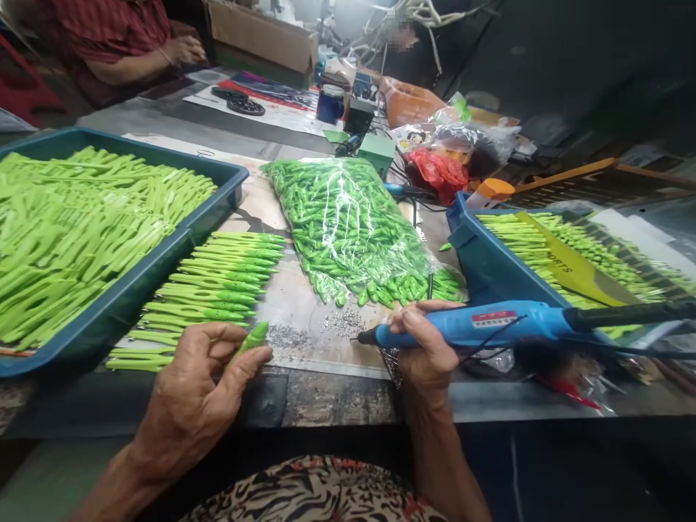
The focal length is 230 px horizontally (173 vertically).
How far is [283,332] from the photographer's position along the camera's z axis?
0.305 metres

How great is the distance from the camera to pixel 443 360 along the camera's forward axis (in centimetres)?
17.7

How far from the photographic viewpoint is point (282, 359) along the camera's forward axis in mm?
280

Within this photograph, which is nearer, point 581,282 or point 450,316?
point 450,316

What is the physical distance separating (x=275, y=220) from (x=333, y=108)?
74.5 centimetres

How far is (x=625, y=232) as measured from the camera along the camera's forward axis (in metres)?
0.502

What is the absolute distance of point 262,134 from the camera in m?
0.697

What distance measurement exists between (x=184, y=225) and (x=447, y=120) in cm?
94.4

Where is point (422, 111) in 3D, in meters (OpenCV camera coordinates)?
(0.443, -1.183, 1.360)

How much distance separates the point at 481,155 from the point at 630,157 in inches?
171.02

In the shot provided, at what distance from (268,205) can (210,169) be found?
0.128 metres

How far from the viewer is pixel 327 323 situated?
0.328m

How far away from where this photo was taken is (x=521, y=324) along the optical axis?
0.145 m

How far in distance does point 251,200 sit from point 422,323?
1.488 ft

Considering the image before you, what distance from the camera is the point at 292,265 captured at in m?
0.385

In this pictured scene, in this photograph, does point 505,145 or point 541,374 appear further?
point 505,145

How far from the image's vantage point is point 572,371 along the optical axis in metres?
0.334

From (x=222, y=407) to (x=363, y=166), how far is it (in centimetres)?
54.7

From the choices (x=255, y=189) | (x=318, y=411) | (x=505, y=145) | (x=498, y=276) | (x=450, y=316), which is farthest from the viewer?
(x=505, y=145)

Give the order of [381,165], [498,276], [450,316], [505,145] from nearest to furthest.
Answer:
[450,316] < [498,276] < [381,165] < [505,145]

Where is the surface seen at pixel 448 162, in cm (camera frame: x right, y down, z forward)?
(31.3, -40.7, 71.4)

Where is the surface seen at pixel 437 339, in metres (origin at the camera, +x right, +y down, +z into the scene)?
(0.072, 0.084, 0.182)

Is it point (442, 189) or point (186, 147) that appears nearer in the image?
point (186, 147)
